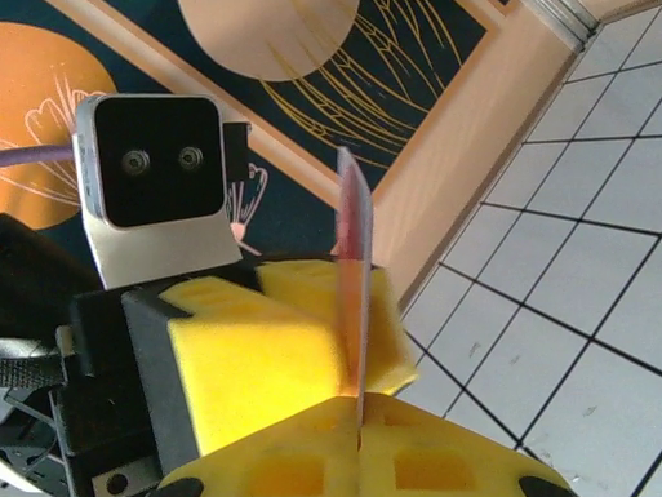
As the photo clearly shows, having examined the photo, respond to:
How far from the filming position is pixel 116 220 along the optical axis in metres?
0.165

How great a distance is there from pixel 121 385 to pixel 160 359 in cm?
3.9

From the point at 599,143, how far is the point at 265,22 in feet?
1.476

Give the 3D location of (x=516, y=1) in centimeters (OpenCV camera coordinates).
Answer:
(27.9, -37.0, 74.2)

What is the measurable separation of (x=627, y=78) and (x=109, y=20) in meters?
0.633

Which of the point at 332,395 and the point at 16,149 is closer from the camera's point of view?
the point at 332,395

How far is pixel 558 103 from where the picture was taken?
66.2cm

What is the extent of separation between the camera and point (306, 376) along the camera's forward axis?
10.6 cm

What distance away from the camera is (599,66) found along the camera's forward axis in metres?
0.627

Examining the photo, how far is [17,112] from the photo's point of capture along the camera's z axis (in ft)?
2.111

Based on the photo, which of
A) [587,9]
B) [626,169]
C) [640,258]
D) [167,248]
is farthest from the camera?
[587,9]

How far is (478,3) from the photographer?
732 mm

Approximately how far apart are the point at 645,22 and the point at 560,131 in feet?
0.529

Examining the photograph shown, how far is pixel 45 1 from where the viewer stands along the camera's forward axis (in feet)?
2.064

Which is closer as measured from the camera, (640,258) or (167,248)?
(167,248)

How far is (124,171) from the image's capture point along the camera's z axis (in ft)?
0.538

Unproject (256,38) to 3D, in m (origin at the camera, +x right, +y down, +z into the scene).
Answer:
(-0.101, -0.285, 0.684)

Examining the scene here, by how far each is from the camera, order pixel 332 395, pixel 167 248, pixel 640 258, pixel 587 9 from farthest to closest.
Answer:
pixel 587 9 → pixel 640 258 → pixel 167 248 → pixel 332 395

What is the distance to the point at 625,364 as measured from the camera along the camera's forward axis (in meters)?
0.359

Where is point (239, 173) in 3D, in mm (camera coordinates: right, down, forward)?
(-34, -28, 189)

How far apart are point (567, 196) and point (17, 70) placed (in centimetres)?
67.1

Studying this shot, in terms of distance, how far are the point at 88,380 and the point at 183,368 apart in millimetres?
57

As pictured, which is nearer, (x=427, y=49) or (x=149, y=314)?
(x=149, y=314)
